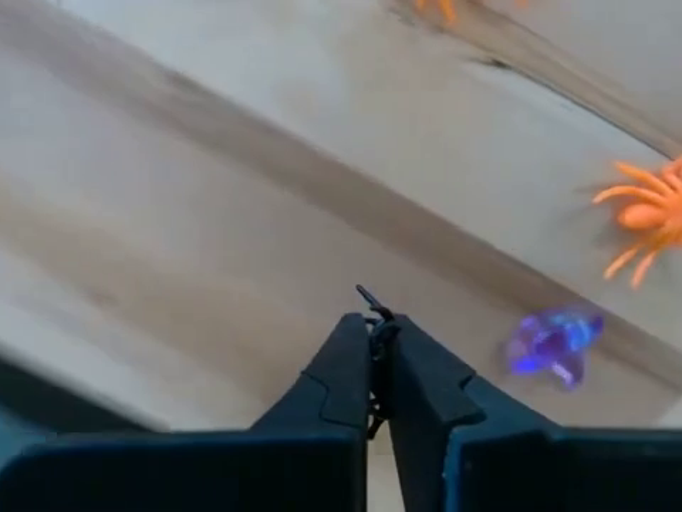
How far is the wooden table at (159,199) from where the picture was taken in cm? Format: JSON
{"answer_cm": 11.7}
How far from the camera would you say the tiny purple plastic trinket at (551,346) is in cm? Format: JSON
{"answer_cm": 12.1}
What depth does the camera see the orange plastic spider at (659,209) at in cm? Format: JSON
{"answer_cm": 10.8}
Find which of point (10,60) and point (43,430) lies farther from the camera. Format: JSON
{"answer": "point (43,430)"}
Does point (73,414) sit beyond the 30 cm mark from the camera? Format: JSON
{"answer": false}
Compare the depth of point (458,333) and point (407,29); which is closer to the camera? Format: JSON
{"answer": "point (407,29)"}
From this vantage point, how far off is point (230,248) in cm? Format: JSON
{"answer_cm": 11.9}
